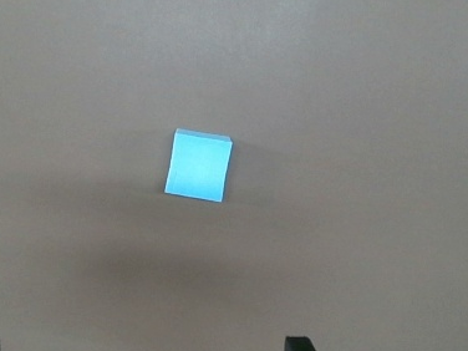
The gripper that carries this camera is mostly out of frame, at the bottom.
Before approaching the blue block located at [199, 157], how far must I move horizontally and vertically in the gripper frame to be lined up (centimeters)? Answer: right by 3.6 cm and up by 3.9 cm
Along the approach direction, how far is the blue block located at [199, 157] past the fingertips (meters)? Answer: roughly 0.333 m
